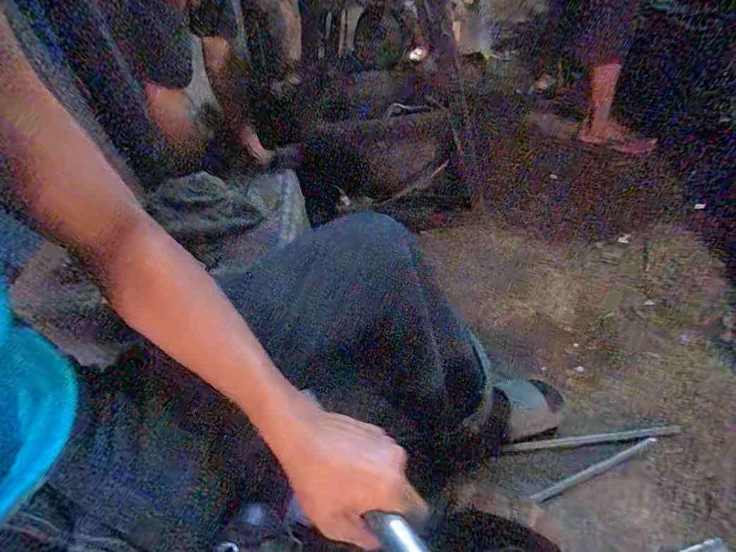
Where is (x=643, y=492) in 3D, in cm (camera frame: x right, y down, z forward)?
(46.9, 36.9, 69.6)

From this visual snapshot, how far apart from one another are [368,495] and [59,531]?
206 millimetres

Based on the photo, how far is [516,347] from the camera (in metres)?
0.94

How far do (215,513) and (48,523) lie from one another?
0.352ft

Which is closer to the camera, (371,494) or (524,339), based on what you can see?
(371,494)

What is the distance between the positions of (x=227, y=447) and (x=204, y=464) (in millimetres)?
20

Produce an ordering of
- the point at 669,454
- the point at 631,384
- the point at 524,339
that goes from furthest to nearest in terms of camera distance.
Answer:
the point at 524,339
the point at 631,384
the point at 669,454

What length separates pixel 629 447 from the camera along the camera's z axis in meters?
0.74

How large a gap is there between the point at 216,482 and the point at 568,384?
743 millimetres

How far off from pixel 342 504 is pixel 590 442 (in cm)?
63.2

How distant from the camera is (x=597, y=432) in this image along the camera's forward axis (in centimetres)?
77.2

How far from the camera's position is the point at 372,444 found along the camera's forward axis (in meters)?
0.33

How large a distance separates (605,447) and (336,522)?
64.3cm

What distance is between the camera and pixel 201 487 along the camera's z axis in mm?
323

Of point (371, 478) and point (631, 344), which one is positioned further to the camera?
point (631, 344)

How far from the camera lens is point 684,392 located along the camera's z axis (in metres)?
0.81

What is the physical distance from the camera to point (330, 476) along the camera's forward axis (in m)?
0.33

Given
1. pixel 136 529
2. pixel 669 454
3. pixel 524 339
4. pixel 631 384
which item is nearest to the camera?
pixel 136 529

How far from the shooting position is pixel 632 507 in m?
0.69

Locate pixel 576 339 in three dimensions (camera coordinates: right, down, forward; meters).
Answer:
(0.480, 0.145, 0.938)

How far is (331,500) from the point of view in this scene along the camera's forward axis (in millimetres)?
321

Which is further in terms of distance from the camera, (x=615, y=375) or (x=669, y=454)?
(x=615, y=375)

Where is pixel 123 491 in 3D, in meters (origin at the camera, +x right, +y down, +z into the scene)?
(-0.175, 0.155, 0.293)
